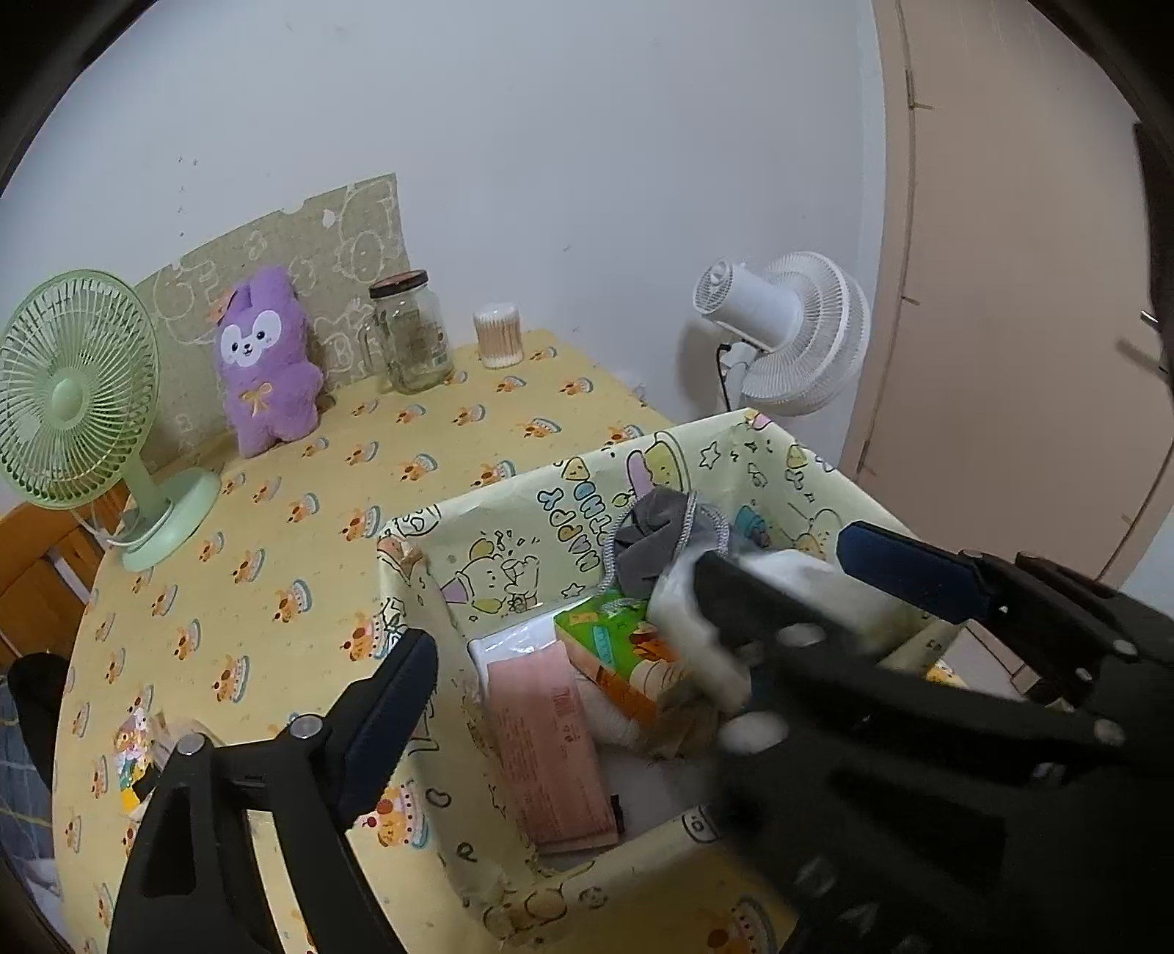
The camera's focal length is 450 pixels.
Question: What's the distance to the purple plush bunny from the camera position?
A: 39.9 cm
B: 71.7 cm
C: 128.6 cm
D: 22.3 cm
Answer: A: 39.9 cm

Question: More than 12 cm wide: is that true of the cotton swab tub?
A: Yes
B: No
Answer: B: No

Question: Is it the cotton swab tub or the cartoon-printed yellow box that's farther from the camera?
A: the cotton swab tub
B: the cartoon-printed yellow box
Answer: A: the cotton swab tub

